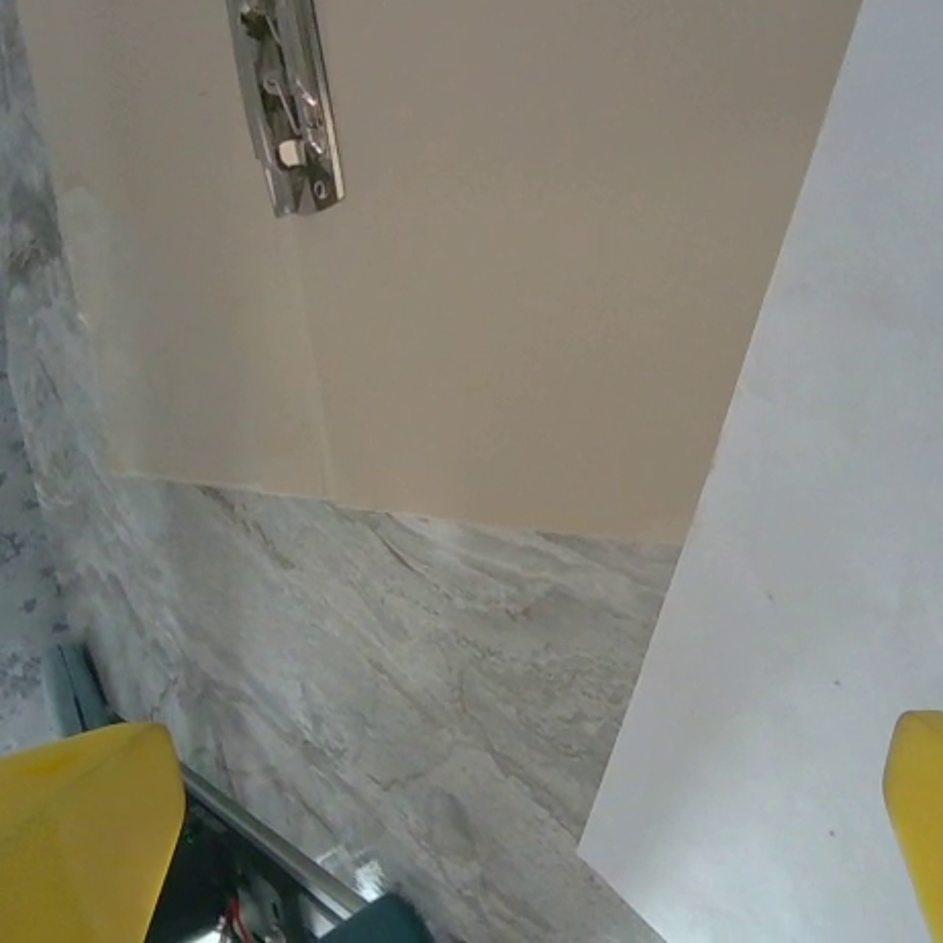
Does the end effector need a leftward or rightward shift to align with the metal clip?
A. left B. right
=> A. left
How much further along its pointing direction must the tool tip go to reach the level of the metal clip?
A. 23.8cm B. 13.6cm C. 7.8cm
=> A. 23.8cm
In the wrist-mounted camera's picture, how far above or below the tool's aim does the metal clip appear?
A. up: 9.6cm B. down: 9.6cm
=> A. up: 9.6cm
